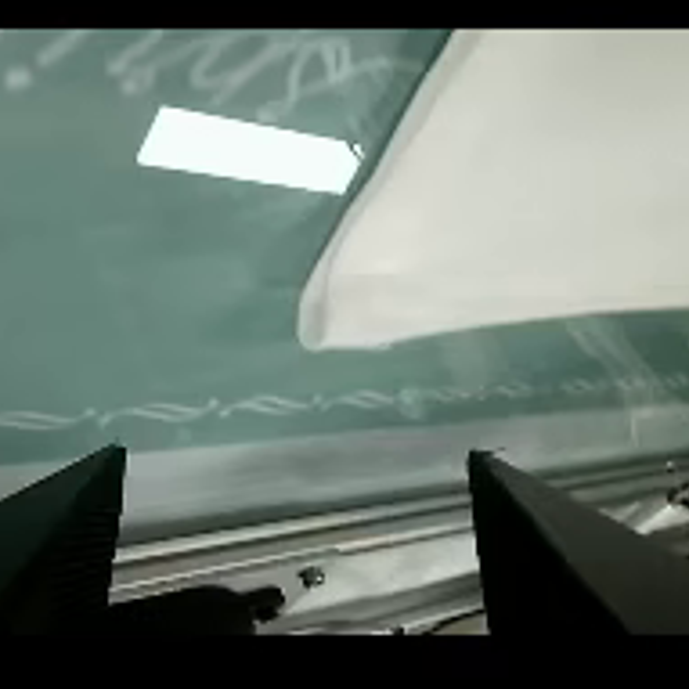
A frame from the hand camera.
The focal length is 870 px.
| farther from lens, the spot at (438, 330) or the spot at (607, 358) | the spot at (607, 358) |
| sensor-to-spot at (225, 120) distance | 171 millimeters |
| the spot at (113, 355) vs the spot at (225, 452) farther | the spot at (225, 452) |
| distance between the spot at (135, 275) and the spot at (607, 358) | 211 millimeters |
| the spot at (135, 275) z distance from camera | 193 millimeters |
